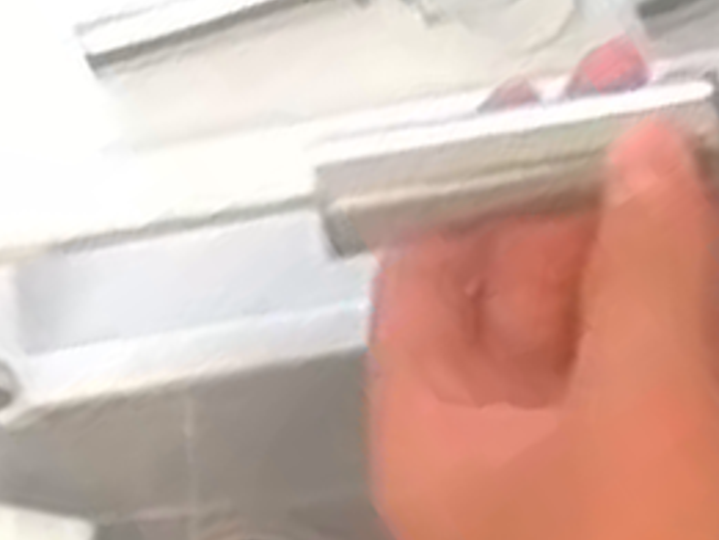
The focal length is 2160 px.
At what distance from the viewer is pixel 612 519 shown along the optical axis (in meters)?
0.33

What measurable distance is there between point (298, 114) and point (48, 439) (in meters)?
0.36

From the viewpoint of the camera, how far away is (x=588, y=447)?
332 mm

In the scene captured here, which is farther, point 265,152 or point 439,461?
point 265,152

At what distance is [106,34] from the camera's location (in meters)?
0.57

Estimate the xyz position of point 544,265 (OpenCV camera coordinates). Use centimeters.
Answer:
(3.4, -0.1, 39.8)

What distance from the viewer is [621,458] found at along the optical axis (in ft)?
1.09

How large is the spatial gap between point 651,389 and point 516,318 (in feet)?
0.21

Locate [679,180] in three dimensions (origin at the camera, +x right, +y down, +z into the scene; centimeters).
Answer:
(5.5, -1.5, 36.8)

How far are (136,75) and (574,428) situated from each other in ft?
0.90

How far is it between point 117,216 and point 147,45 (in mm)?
46

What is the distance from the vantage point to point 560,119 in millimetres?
384

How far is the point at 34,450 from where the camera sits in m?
0.91

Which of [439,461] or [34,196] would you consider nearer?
[439,461]

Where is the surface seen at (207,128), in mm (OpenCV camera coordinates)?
(-40, -38, 582)

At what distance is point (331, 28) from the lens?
57.5 centimetres

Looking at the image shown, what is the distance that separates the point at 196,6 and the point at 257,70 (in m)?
0.02

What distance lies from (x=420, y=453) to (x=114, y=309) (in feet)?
1.74

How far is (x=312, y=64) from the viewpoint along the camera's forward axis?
57.5 centimetres

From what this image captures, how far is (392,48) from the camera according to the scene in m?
0.57
